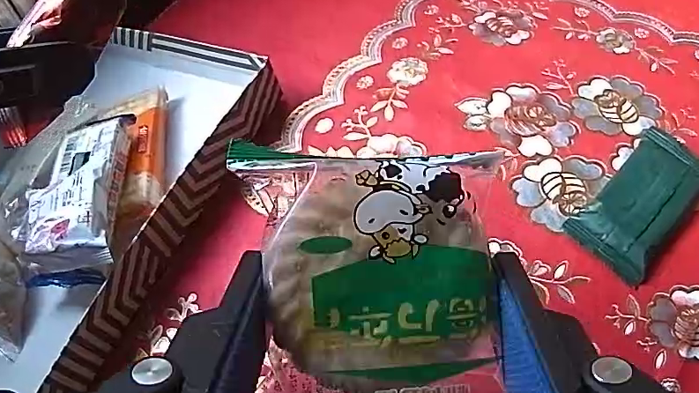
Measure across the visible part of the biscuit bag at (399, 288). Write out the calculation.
True size ≈ 4.7 cm
Endpoints: (265, 290), (495, 287)
Size in pixels = √((495 - 265)² + (290 - 287)²) = 230 px
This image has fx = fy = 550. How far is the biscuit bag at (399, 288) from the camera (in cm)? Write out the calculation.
Distance from the camera = focal length × true size / size in pixels = 550 × 4.7 / 230 = 11.2 cm
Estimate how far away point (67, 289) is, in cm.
30.7
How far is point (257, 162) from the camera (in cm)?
12.7
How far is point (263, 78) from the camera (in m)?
0.36
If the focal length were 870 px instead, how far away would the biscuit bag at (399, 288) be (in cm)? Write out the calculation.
Distance from the camera = focal length × true size / size in pixels = 870 × 4.7 / 230 = 17.8 cm
